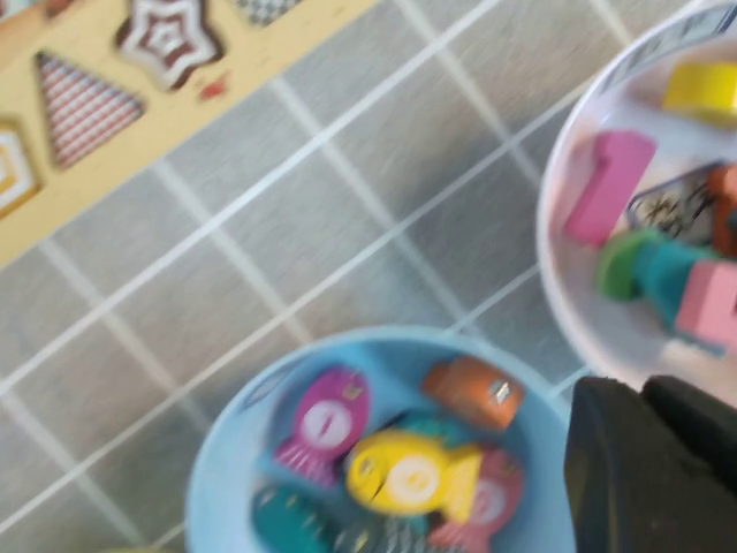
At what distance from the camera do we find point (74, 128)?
0.749 ft

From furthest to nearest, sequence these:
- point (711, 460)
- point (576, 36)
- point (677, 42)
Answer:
1. point (576, 36)
2. point (677, 42)
3. point (711, 460)

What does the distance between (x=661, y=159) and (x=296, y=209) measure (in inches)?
4.67

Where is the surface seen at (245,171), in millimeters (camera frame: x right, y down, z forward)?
(-41, -37, 232)

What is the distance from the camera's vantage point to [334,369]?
23.2 cm

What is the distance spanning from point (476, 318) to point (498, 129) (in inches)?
2.47

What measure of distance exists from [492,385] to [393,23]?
11.8cm

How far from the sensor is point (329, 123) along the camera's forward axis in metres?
0.229

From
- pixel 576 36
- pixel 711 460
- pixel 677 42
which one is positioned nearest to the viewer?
pixel 711 460

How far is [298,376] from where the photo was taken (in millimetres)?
234

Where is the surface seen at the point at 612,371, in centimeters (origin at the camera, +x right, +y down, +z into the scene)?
(6.8, 2.5, 19.8)

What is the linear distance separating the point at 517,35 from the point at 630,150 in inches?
2.01

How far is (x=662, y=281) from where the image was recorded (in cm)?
19.7

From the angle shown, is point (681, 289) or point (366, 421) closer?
point (681, 289)

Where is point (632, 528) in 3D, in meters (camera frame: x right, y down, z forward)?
(0.025, 0.024, 0.068)

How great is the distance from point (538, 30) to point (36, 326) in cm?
19.3

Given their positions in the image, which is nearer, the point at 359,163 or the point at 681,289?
the point at 681,289

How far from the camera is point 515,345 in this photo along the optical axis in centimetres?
23.7

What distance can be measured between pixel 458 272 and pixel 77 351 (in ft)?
0.436

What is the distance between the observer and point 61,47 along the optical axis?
0.737ft

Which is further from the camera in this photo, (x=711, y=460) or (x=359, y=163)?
(x=359, y=163)

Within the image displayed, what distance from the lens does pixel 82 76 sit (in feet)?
0.741

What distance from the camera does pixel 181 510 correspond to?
0.248 m
